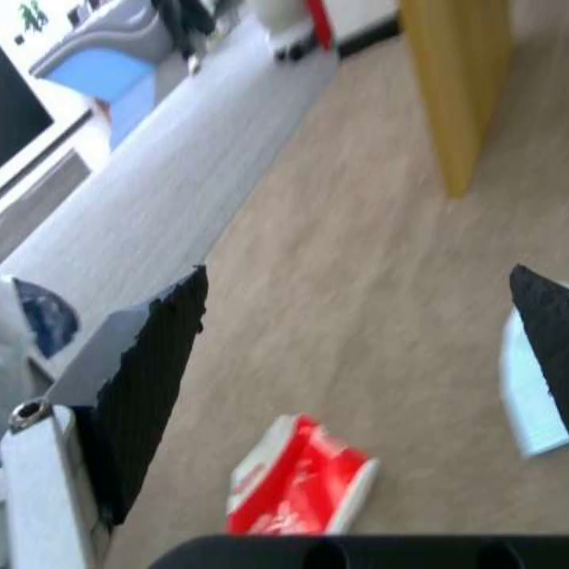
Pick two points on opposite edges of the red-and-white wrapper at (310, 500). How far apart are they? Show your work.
True size ≈ 11.0 cm
Opposite edges: (245, 459), (349, 525)
Apparent size = √((349 - 245)² + (525 - 459)²) = 123 px
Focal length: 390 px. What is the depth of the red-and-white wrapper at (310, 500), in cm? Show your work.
Depth = focal length × true size / apparent size = 390 × 11.0 / 123 = 34.9 cm
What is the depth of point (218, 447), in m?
0.500
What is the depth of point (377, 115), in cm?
87.1
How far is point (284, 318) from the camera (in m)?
0.593
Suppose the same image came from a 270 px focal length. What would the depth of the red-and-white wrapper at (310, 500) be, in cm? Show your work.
Depth = focal length × true size / apparent size = 270 × 11.0 / 123 = 24.1 cm
